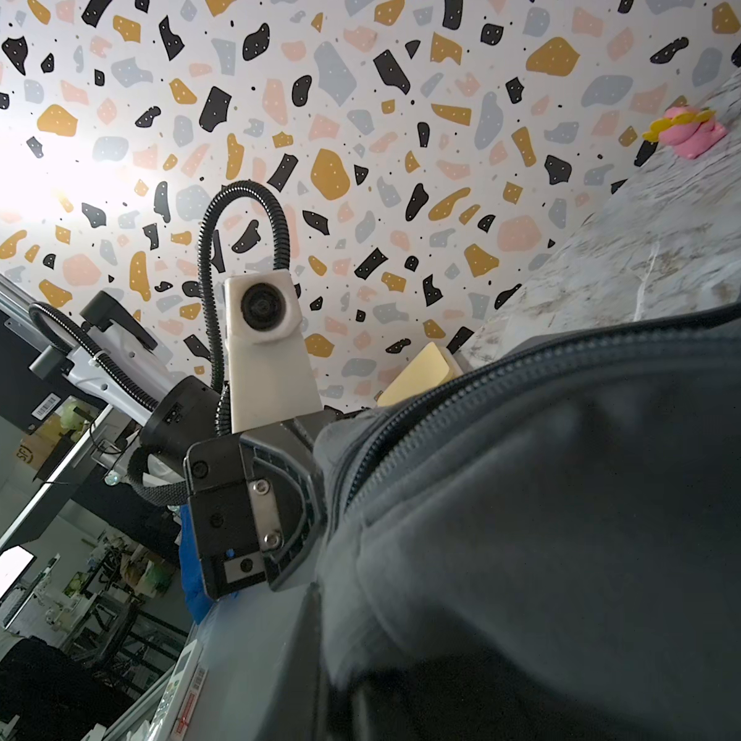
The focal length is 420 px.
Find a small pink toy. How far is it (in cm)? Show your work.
Pixel: (686, 129)
Opposite edges: (666, 110), (702, 153)
Size in pixels = sqrt((702 - 666)^2 + (153 - 110)^2) = 56 px
Real size: about 5.7 cm
Distance = focal length * real size / size in pixels = 420 * 5.7 / 56 = 42.8 cm
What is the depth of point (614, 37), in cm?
53.0
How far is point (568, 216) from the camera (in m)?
0.61
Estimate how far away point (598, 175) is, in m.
0.59
